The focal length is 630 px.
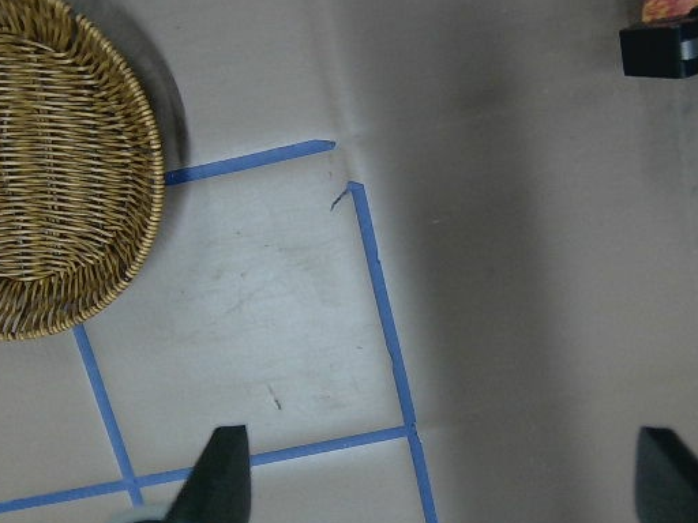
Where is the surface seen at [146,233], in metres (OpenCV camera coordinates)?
(-0.138, -0.019, 0.437)

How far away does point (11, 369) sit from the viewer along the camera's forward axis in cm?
50.8

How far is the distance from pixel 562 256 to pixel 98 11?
1.230ft

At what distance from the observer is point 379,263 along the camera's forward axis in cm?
47.6

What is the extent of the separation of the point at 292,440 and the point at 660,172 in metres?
0.349

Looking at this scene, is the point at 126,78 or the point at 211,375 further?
the point at 211,375

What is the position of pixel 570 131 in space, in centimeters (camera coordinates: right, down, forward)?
(16.0, -9.4, 44.6)

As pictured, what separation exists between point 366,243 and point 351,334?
7.3 cm

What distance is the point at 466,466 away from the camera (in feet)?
1.685

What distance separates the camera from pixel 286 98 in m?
0.449

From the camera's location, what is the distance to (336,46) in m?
0.439

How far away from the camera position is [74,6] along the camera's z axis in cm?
43.9

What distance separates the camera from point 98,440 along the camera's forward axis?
52.0cm

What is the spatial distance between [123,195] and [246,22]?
15.2 cm

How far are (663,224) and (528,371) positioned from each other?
0.494 ft

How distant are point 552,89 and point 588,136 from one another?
0.043m

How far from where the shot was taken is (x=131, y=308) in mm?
491

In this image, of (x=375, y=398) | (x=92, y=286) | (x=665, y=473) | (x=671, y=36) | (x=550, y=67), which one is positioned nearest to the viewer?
(x=665, y=473)

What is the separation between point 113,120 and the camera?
454 millimetres

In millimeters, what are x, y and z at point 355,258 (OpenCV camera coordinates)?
(5, -3, 475)

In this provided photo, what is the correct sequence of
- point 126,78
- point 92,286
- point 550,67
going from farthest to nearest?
point 92,286, point 550,67, point 126,78

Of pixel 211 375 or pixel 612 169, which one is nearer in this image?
pixel 612 169
